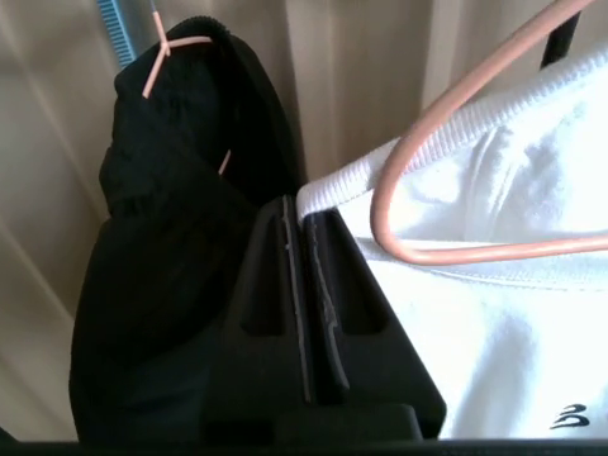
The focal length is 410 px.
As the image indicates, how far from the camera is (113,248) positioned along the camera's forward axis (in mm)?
241

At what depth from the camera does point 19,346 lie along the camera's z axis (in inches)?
25.74

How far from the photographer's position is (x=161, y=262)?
264 mm

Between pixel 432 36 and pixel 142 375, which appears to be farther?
pixel 432 36

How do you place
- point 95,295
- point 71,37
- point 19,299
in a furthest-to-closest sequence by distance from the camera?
point 19,299, point 71,37, point 95,295

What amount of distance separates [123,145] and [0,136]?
1.141 feet

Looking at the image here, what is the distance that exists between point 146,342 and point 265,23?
436 millimetres

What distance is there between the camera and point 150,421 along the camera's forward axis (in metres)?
0.266

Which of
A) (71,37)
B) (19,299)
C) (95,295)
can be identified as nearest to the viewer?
(95,295)

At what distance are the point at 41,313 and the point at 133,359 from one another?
50.5 centimetres

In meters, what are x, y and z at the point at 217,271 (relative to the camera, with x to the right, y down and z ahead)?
(-0.065, 0.032, 0.300)

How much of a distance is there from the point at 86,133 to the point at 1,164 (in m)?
0.111

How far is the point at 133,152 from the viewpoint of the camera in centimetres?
25.5

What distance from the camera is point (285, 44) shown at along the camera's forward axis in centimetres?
55.0

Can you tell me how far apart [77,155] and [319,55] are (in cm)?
37.3

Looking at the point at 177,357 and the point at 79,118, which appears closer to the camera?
the point at 177,357

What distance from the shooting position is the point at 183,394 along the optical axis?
0.276 meters

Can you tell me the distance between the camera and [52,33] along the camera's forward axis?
1.458 ft

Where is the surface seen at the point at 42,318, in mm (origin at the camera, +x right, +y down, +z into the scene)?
(-435, 151, 641)

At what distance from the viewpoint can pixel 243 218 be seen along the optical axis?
12.21 inches

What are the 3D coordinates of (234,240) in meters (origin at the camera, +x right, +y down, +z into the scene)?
(-0.053, 0.009, 0.310)

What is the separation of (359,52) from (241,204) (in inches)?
15.86
